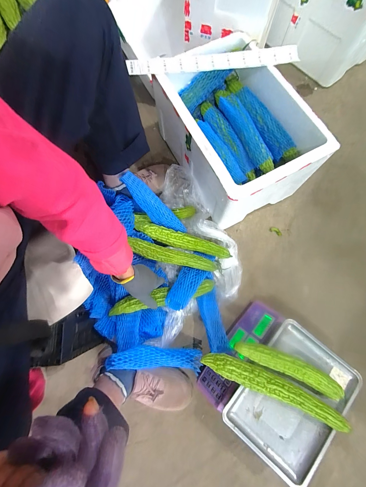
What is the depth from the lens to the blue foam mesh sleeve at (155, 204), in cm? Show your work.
Edges: (124, 173), (182, 232)
Real span parallel to the image plane ≈ 23.6 cm
Span in the image = √((182 - 124)² + (232 - 173)²) = 83 px
Focal length ≈ 210 px
Depth = focal length × real span / span in the image = 210 × 23.6 / 83 = 59.7 cm
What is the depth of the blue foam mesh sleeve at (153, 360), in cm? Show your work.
Edges: (107, 357), (200, 359)
Real span parallel to the image plane ≈ 22.5 cm
Span in the image = √((200 - 107)² + (359 - 357)²) = 93 px
Depth = focal length × real span / span in the image = 210 × 22.5 / 93 = 50.8 cm
